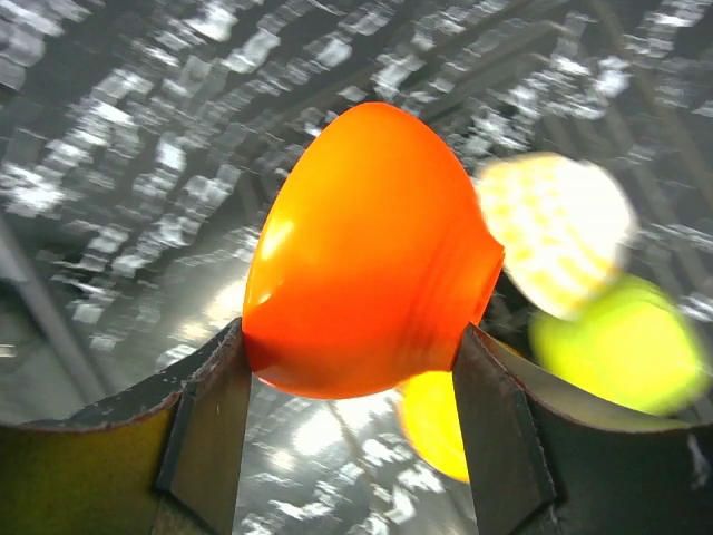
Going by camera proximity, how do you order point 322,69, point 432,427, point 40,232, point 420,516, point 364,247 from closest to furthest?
1. point 364,247
2. point 432,427
3. point 420,516
4. point 322,69
5. point 40,232

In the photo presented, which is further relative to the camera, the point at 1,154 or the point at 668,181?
the point at 1,154

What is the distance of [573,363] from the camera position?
0.989 feet

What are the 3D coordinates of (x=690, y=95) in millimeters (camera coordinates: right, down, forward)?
(269, -145, 353)

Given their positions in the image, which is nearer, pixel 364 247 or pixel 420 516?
pixel 364 247

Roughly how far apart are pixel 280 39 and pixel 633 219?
35.4 cm

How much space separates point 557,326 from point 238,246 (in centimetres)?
28.1

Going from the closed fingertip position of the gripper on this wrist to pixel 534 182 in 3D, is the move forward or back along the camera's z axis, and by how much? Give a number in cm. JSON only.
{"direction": "forward", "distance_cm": 11.4}

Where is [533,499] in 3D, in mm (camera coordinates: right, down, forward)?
(31, 40, 77)

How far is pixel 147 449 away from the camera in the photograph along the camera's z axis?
6.7cm

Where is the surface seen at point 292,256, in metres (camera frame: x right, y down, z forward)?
(-0.018, -0.004, 0.114)

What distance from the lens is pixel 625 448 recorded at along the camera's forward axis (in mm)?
50

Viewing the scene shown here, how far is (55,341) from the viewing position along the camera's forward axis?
0.439m

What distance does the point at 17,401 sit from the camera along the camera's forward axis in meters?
0.440

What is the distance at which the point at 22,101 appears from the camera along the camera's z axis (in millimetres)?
456

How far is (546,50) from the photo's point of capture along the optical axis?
1.223 feet

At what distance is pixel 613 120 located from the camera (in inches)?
14.25

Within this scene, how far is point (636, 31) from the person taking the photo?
0.362 meters

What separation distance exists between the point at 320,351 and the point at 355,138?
0.201 ft

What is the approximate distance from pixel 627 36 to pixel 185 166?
16.18 inches

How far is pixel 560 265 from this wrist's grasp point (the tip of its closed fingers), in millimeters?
165

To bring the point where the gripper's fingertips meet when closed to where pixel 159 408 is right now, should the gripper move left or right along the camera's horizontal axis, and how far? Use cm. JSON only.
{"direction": "left", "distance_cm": 3.3}

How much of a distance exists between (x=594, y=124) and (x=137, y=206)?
1.402 feet

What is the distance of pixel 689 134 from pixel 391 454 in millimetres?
364

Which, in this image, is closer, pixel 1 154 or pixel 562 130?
pixel 562 130

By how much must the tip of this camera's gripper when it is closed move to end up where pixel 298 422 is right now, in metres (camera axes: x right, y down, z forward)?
(-0.055, 0.117, 0.246)

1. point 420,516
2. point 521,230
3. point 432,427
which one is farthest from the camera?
point 420,516
